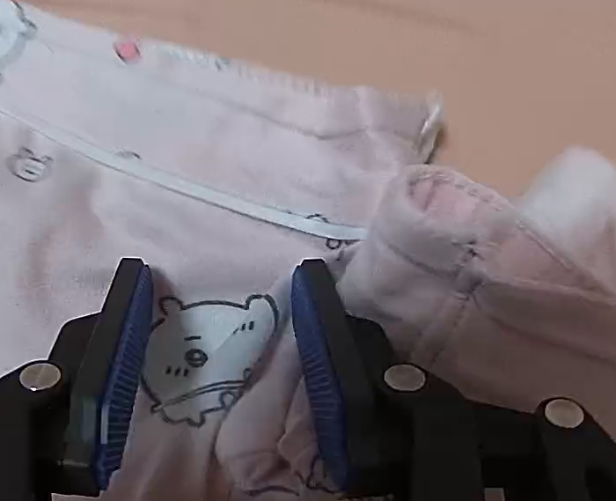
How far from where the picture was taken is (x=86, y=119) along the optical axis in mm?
141

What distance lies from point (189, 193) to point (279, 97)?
1.45 inches

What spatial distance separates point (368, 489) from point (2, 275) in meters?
0.11

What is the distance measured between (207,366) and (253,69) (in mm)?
84

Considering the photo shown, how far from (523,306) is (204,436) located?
7.8 cm

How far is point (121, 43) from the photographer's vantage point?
14.8 cm

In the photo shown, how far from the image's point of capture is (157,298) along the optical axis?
0.13m

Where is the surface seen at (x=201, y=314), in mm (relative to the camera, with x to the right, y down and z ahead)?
(-25, 16, 130)

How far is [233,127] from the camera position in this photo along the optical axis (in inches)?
5.61

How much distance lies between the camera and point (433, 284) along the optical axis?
11.4 centimetres

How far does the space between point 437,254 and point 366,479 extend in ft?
0.17

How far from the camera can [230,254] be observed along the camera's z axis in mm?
133

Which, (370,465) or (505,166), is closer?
(370,465)

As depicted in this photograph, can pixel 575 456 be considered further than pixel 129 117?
No

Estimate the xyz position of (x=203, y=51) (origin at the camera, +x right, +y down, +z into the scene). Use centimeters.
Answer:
(-3.1, -6.0, 15.4)

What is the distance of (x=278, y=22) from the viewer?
0.16 metres

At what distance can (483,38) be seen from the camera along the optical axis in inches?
6.17

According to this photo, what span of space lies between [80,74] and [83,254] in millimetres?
56

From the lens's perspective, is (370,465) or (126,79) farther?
(126,79)

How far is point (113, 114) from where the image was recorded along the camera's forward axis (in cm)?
14.2

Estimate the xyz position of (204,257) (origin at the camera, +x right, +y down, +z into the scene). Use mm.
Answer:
(-25, 2, 132)
